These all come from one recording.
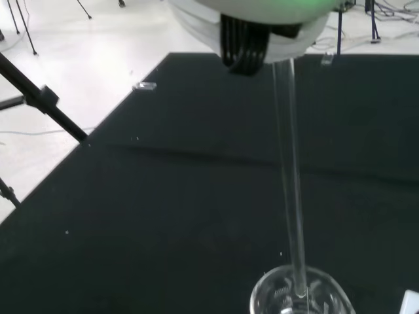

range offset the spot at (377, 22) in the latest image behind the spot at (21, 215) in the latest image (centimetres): 194
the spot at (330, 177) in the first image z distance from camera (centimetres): 51
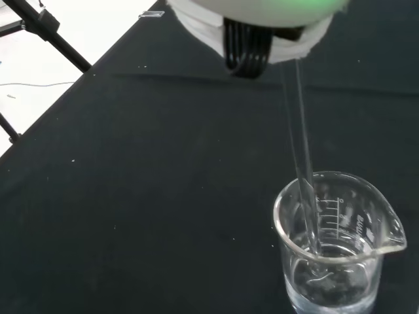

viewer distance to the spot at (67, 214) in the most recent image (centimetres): 42
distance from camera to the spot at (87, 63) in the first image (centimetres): 273
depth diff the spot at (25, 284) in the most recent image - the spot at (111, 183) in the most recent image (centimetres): -7
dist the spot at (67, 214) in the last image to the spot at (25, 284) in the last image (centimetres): 8
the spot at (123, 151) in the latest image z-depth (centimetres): 47
